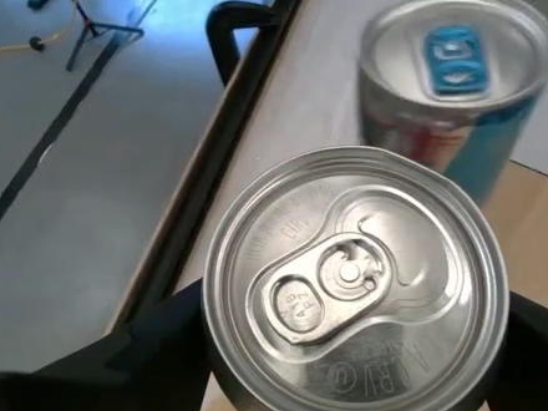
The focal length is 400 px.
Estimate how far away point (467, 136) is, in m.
0.108
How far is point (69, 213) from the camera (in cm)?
142.3
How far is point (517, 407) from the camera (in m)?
0.078
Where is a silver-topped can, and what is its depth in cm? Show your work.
Position in the image: (356, 298)
Edge pixels: (204, 297), (507, 297)
Span in the image = 507 - 204 = 303 px
True span ≈ 5.9 cm
Depth = focal length × true span / span in the image = 400 × 5.9 / 303 = 7.8 cm
